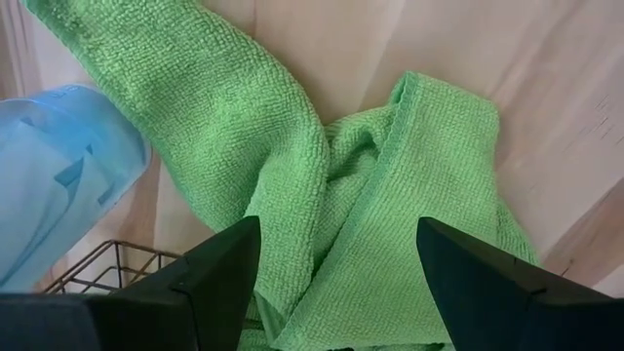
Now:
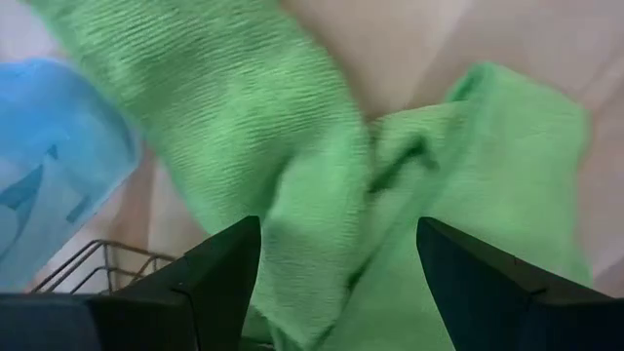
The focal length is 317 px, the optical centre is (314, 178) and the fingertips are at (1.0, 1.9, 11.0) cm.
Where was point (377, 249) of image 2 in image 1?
[341, 224]
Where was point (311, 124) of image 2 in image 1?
[279, 125]
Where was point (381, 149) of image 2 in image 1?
[337, 144]
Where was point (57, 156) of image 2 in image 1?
[92, 152]
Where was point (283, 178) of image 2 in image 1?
[260, 170]
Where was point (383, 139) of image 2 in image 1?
[338, 136]
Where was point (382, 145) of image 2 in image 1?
[338, 141]
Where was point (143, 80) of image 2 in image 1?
[148, 97]
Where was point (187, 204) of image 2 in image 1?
[185, 196]
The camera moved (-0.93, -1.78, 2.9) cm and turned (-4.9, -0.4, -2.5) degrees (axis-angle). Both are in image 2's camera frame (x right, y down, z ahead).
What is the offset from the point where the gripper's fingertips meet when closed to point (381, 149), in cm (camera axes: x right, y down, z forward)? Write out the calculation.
In image 1: (337, 144)
Lens distortion: small
With the camera's turn undone = (337, 144) rotated by (4.9, 0.4, 2.5) degrees = (342, 117)
Disparity in x = 342 − 381 = -39 px
Pixels from centre = 342 − 314 = 28 px
Depth = (focal length × move right − pixels from centre × move ahead) / disparity = (317 × (-0.93) − 28 × 2.9) / (-39) = (-294.81 − 81.2) / (-39) = -376.01 / (-39) = 9.6 cm
Right of the camera = (x − centre x) × depth / focal length = (381 − 314) × 9.6 / 317 = 2.0 cm
Down from the camera = (y − centre y) × depth / focal length = (149 − 178) × 9.6 / 317 = -0.9 cm
From the fingertips = (right, down, depth) − fingertips = (2.0, -0.9, 9.6) − (1.0, 1.9, 11.0) = (1.0, -2.8, -1.4) cm
Would closing now pinch that exact spot? no
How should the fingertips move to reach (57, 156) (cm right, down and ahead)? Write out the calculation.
In image 1: (92, 152)
Lens distortion: small
With the camera's turn undone = (92, 152) rotated by (4.9, 0.4, 2.5) degrees = (95, 115)
Disparity in y = 115 − 156 = -41 px
Pixels from centre = 115 − 178 = -63 px
Depth = (focal length × move down − pixels from centre × move ahead) / disparity = (317 × (-1.78) − (-63) × 2.9) / (-41) = (-564.26 − (-182.7)) / (-41) = -381.56 / (-41) = 9.3 cm
Right of the camera = (x − centre x) × depth / focal length = (57 − 314) × 9.3 / 317 = -7.5 cm
Down from the camera = (y − centre y) × depth / focal length = (156 − 178) × 9.3 / 317 = -0.6 cm
From the fingertips = (right, down, depth) − fingertips = (-7.5, -0.6, 9.3) − (1.0, 1.9, 11.0) = (-8.5, -2.5, -1.7) cm
Would closing now pinch that exact spot? no
